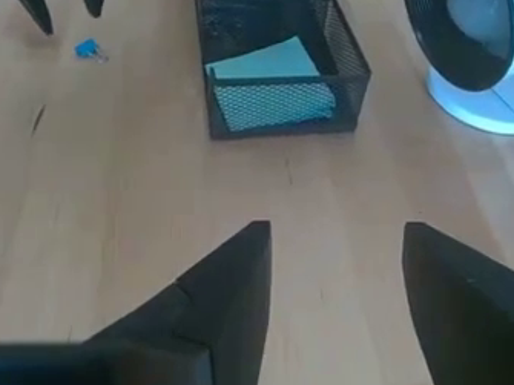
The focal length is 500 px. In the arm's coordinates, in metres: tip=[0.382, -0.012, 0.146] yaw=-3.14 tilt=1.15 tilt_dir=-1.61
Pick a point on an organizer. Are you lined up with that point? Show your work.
Organizer: at (270, 103)
Spot straight below the gripper: below the image
Error right in the image ≈ -0.015 m
Error up in the image ≈ 0.196 m
Image right, in the arm's axes = (cos(yaw), sin(yaw)) = (cos(-3.14), sin(-3.14)) = (-1.000, -0.002)
Image up, in the arm's axes = (-sin(yaw), cos(yaw)) = (0.002, -1.000)
Move = error right × image right + error up × image up = -0.015 × (-1.000, -0.002) + 0.196 × (0.002, -1.000) = (0.015, -0.196) m
Target = tip + move = (0.382, -0.012) + (0.015, -0.196) = (0.397, -0.208) m
Distance to move = √(0.015² + (-0.196)²) = 0.197 m
Lined up (within 0.02 m)? 0.197 ≥ 0.02, so no
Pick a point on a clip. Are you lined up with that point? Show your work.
Clip: at (89, 48)
Spot straight below the gripper: below the image
Error right in the image ≈ -0.157 m
Error up in the image ≈ 0.273 m
Image right, in the arm's axes = (cos(yaw), sin(yaw)) = (cos(-3.14), sin(-3.14)) = (-1.000, -0.002)
Image up, in the arm's axes = (-sin(yaw), cos(yaw)) = (0.002, -1.000)
Move = error right × image right + error up × image up = -0.157 × (-1.000, -0.002) + 0.273 × (0.002, -1.000) = (0.158, -0.273) m
Target = tip + move = (0.382, -0.012) + (0.158, -0.273) = (0.540, -0.285) m
Distance to move = √(0.158² + (-0.273)²) = 0.315 m
Lined up (within 0.02 m)? 0.315 ≥ 0.02, so no
